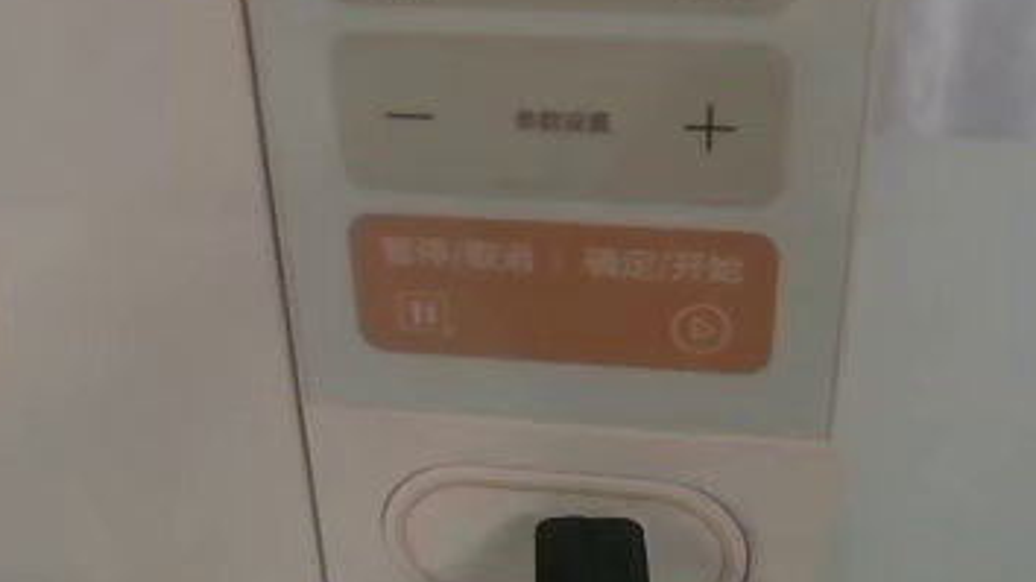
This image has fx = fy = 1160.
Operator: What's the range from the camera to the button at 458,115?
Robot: 14.7 cm
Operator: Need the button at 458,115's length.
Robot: 5.6 cm
